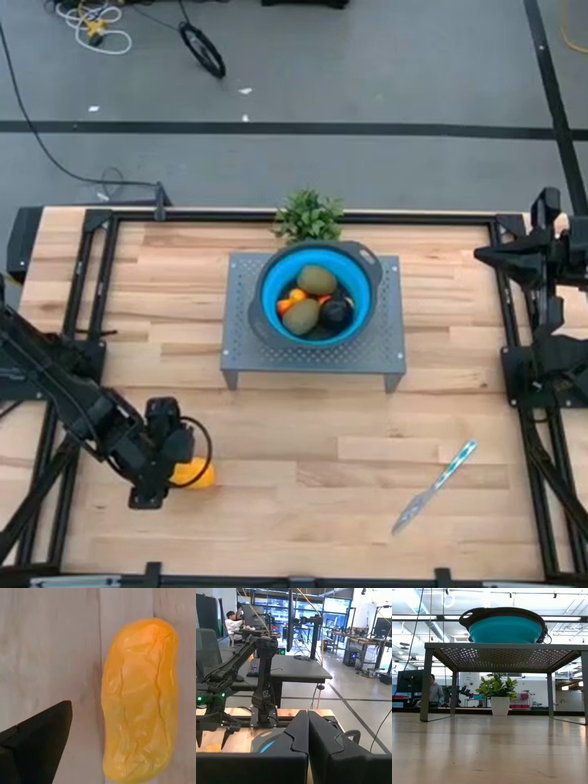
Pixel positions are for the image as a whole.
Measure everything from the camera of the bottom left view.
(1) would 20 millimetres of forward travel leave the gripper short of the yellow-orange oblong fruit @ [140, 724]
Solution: No
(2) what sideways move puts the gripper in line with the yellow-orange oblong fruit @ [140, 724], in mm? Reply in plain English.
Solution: I need to move sideways to line up with the yellow-orange oblong fruit @ [140, 724], and the move is 3 millimetres to the right.
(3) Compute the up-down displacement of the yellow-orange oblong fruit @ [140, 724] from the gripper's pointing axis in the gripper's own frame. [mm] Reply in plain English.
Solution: Relative to where the jaws point in the wrist view, the yellow-orange oblong fruit @ [140, 724] is 16 millimetres down.
